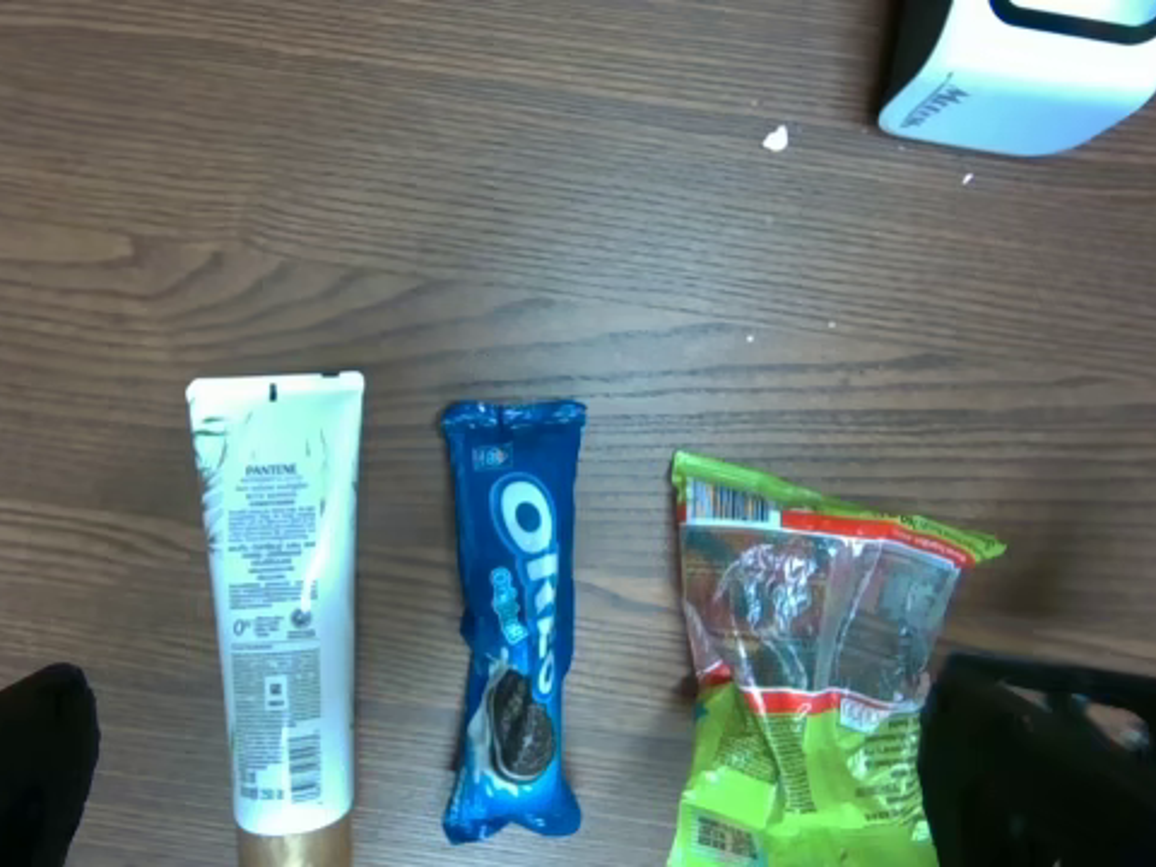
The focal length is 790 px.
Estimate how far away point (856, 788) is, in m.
0.327
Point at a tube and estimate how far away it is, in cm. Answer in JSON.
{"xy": [278, 422], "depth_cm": 33.8}
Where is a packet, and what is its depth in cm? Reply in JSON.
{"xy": [817, 576], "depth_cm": 34.5}
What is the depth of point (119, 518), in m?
0.351
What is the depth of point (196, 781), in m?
0.359
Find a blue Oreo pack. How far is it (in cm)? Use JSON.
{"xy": [511, 444], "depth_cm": 32.9}
